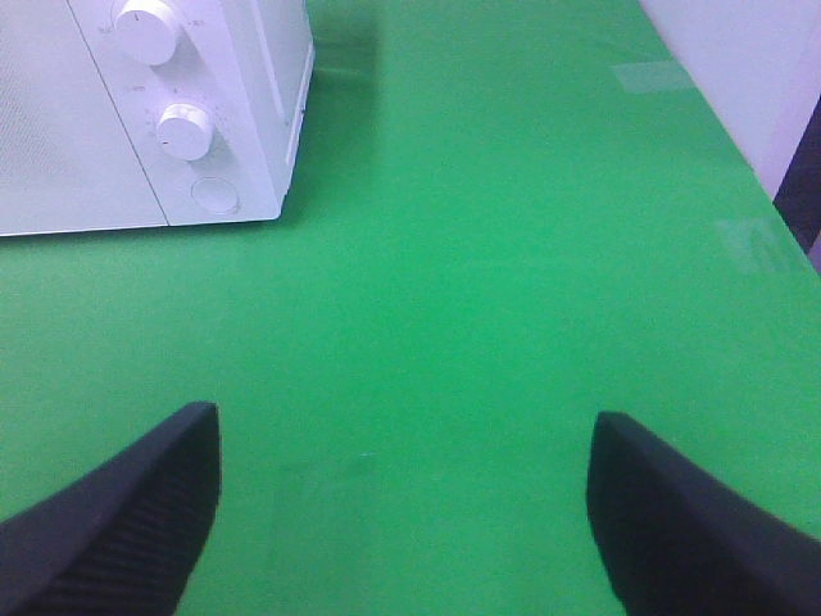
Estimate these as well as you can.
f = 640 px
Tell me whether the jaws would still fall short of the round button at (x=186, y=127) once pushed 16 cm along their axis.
Yes
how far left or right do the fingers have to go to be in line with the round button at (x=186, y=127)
14.5 cm left, more or less.
